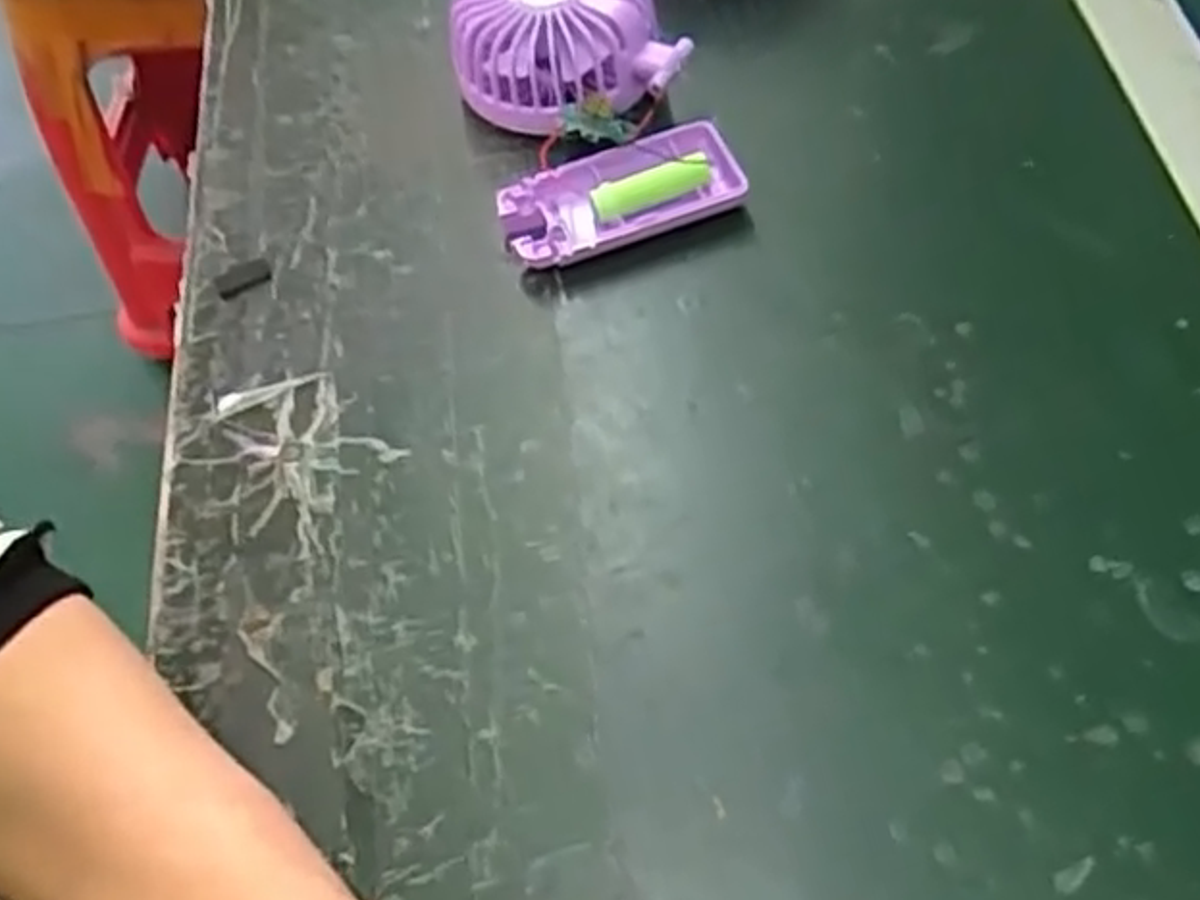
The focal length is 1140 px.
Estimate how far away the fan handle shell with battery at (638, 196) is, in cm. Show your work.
Edges: (503, 237), (735, 157)
Real size ≈ 9.8 cm
Size in the image = √((735 - 503)² + (237 - 157)²) = 245 px
Distance from the camera = focal length × real size / size in the image = 1140 × 9.8 / 245 = 45.6 cm
